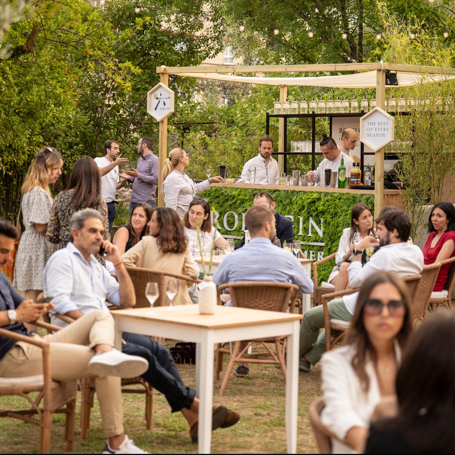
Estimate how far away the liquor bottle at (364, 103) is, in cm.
1263.3
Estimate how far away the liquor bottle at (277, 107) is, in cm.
1337.5
